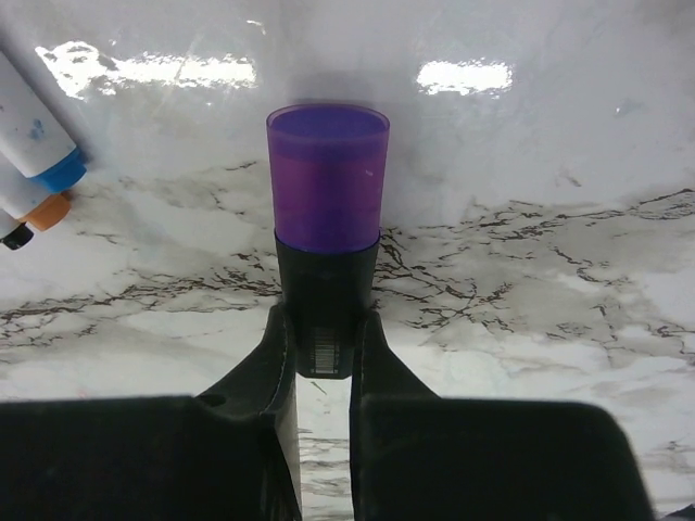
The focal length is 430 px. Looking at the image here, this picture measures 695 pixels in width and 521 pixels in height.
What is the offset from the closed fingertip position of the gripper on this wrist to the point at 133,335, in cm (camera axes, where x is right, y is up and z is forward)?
(-7.7, -0.8, 1.3)

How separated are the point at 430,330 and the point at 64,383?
0.535 feet

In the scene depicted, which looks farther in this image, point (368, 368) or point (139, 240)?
point (139, 240)

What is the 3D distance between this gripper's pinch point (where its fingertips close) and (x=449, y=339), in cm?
4.8

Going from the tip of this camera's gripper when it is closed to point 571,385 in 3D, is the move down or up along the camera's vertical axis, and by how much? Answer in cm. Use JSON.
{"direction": "down", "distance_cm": 3.7}

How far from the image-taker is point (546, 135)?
0.102 m

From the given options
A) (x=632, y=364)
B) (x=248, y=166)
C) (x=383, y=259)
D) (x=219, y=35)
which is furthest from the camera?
(x=632, y=364)

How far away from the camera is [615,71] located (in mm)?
91

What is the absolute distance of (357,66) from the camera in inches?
3.56

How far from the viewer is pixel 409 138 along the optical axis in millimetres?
103

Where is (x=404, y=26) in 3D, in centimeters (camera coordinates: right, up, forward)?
(1.1, 4.7, 8.5)

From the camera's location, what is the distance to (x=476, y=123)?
10.0cm

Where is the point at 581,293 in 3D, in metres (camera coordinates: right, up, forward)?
(0.079, -0.011, 0.146)

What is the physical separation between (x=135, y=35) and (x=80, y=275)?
0.084 m

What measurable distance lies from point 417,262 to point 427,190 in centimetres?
2.8

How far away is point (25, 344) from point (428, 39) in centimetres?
18.2

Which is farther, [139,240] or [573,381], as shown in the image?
[573,381]

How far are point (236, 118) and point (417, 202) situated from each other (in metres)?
0.051

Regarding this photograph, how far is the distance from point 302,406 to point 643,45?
0.113 meters

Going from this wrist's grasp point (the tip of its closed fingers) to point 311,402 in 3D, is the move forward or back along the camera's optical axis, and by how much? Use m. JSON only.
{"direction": "forward", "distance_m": 0.054}

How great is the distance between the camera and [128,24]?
3.31 inches

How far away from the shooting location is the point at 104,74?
91 millimetres

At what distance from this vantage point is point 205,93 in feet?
0.310

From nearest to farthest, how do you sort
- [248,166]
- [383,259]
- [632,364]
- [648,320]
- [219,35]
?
[219,35], [248,166], [383,259], [648,320], [632,364]

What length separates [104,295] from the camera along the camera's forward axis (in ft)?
0.475

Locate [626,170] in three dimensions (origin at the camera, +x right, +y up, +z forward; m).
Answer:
(0.072, 0.024, 0.110)
